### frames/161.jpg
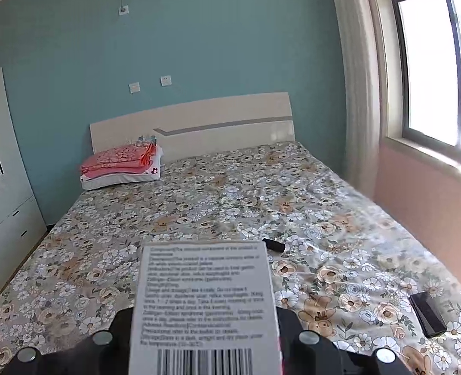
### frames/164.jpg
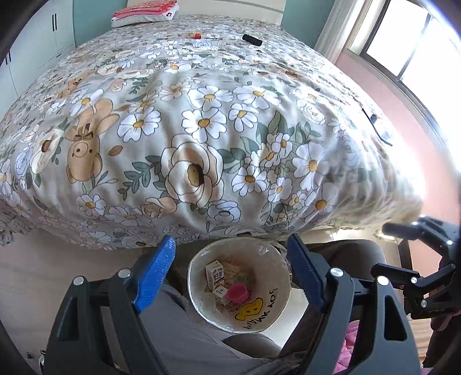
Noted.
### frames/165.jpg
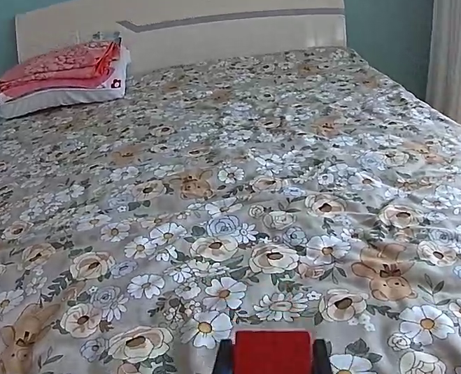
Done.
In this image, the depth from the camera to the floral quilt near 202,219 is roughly 0.9 meters.
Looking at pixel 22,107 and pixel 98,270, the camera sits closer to pixel 98,270.
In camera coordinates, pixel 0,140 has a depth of 1.6 meters.
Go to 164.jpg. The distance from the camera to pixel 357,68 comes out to 1.1 meters.
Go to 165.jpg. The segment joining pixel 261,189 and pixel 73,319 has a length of 0.5 meters.
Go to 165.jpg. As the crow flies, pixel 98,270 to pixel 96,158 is 0.6 meters.
